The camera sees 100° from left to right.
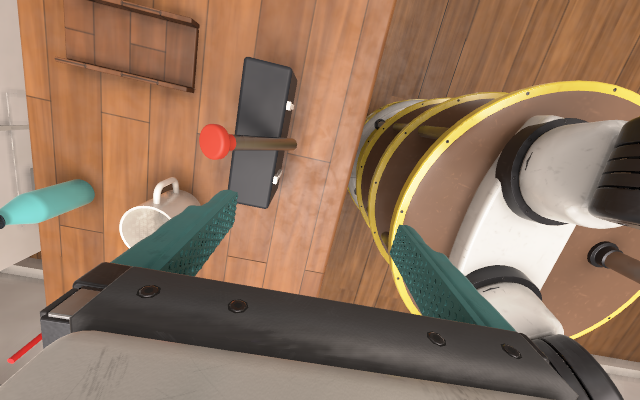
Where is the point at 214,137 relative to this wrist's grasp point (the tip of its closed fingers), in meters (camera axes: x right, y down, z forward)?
(-0.115, -0.086, 0.111)

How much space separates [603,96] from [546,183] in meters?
0.22

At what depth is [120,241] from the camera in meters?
0.59

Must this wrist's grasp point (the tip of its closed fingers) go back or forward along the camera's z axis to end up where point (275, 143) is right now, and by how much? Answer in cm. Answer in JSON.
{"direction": "forward", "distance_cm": 20.4}

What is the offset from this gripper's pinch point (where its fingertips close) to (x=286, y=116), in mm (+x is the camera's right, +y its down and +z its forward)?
(-51, -150, 243)

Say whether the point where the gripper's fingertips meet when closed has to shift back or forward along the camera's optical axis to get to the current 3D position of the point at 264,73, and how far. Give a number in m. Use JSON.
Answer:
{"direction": "forward", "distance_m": 0.194}

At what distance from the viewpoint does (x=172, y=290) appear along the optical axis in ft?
0.21

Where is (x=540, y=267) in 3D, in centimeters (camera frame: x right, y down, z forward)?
(40.4, 12.4, 49.1)

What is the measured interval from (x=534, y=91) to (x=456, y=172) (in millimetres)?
175

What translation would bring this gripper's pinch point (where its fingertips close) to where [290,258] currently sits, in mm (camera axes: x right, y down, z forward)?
(-66, 118, 430)

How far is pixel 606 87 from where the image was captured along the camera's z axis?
44.5cm

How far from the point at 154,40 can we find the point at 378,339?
0.59m

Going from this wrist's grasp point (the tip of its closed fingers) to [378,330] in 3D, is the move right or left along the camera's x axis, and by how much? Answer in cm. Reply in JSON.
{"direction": "right", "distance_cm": 1.7}

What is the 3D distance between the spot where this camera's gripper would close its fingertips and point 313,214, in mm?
399

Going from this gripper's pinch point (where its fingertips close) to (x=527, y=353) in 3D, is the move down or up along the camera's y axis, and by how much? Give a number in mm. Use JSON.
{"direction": "down", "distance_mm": 24}

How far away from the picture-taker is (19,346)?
1103mm

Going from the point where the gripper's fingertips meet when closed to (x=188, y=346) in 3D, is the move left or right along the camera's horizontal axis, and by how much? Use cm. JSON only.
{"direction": "left", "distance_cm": 2.3}

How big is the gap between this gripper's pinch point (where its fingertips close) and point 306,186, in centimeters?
38.3

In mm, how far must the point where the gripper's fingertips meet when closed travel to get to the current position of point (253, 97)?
278

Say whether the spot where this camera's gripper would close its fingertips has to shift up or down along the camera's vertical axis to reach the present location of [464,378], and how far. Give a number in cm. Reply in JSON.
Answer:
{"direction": "down", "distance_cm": 2.2}
